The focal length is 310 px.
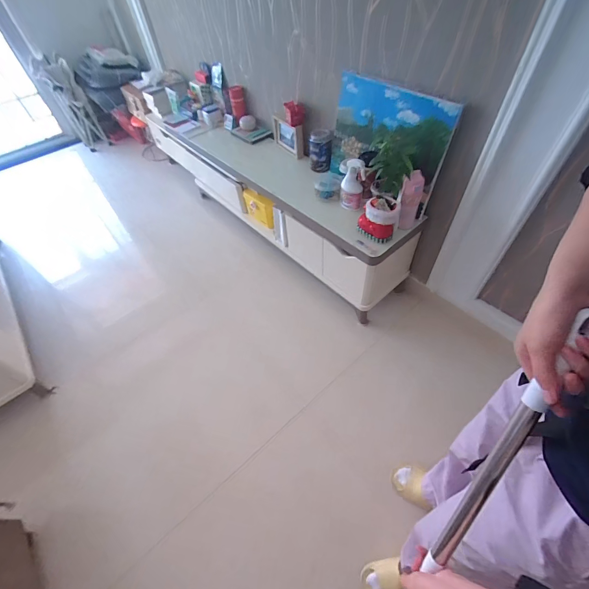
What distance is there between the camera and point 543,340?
0.30m

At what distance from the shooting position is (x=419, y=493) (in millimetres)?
975

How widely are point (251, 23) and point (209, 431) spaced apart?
1.71 meters

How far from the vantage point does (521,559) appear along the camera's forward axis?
1.473 ft

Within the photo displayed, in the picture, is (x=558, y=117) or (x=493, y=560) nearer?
(x=493, y=560)

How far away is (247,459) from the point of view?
1.16m

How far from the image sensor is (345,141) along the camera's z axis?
126.8 centimetres

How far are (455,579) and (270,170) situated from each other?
64.52 inches

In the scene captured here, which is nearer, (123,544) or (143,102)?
(123,544)

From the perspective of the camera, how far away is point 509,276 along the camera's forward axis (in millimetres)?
1076

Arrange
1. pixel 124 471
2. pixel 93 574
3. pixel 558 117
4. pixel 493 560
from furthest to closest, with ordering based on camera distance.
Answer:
pixel 124 471 > pixel 93 574 > pixel 558 117 > pixel 493 560

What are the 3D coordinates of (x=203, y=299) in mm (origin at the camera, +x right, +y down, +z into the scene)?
(-562, 30, 1904)

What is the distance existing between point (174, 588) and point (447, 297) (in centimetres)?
137.8

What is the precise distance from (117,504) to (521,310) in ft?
5.94

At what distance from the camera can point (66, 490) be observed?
50.38 inches

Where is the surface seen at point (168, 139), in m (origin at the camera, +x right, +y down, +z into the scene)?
(-0.792, -0.977, 1.931)

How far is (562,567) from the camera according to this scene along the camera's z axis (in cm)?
39.8

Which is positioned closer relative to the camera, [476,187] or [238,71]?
[476,187]

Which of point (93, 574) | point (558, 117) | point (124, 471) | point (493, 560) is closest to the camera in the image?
point (493, 560)

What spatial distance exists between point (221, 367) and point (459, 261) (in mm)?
1144

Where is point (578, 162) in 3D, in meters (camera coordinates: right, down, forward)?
(0.721, -0.336, 0.774)

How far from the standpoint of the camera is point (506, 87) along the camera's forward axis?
954 millimetres

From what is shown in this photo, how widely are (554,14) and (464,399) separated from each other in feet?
3.81
